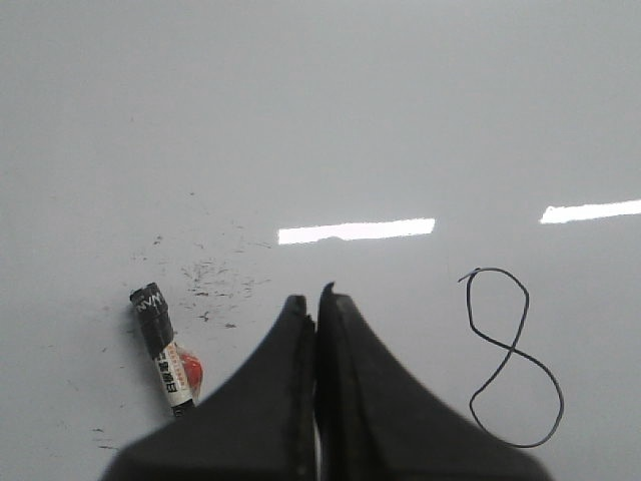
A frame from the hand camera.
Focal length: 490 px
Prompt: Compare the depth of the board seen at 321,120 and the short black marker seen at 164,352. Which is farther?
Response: Looks like the board.

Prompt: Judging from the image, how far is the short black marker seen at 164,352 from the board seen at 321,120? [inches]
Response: Best guess: 8.0 inches.

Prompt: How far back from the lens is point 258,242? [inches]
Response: The camera is 14.5 inches from point 258,242.

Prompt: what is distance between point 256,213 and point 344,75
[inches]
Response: Around 5.1 inches.

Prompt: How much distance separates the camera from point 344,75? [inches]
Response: Depth: 15.3 inches.

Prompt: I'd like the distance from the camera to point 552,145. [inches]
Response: It's about 16.2 inches away.

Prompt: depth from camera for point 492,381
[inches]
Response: Somewhere near 15.1 inches.

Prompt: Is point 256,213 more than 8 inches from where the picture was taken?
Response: yes

